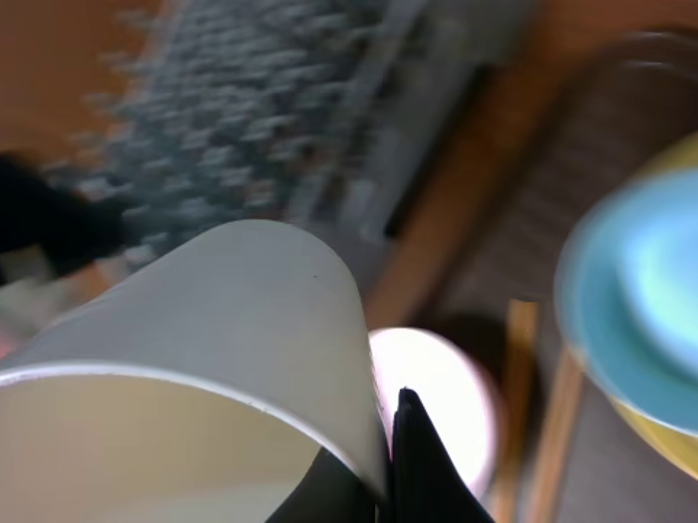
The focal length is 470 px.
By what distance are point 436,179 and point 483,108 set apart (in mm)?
61

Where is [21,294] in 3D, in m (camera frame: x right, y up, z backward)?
(-0.156, -0.016, -0.234)

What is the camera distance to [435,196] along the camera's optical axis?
353 mm

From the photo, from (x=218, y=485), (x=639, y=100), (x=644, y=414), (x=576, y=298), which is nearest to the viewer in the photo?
(x=218, y=485)

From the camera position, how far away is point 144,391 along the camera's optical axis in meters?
0.113

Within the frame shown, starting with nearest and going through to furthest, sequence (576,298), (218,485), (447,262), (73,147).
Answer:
(218,485)
(576,298)
(447,262)
(73,147)

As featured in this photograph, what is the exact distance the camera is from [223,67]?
1.793 feet

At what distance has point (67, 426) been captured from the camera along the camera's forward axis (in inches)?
4.03

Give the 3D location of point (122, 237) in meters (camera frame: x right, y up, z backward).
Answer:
(-0.105, 0.011, -0.227)

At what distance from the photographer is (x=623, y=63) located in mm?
276

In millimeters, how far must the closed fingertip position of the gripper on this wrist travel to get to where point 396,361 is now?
218

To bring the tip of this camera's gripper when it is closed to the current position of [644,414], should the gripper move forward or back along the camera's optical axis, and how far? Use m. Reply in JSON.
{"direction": "forward", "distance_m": 0.110}

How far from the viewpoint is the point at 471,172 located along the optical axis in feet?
1.100

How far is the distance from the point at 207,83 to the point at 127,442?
53.1 cm

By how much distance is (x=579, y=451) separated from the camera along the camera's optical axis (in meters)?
0.264

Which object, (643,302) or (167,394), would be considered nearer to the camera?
(167,394)

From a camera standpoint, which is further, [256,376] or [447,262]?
[447,262]

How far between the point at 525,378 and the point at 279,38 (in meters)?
0.404

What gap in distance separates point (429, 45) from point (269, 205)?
226mm

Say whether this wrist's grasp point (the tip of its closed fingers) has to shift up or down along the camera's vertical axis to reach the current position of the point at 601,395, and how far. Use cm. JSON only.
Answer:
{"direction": "down", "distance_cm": 4.3}

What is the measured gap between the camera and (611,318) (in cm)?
24.6

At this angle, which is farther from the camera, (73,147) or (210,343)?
(73,147)

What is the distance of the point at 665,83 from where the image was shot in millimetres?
260

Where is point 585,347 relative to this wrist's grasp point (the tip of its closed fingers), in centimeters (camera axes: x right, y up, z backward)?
(11.3, -0.9, -13.4)

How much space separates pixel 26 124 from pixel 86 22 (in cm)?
16.1

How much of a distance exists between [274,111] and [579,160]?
0.305 m

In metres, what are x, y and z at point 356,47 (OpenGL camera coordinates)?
(0.008, 0.189, -0.414)
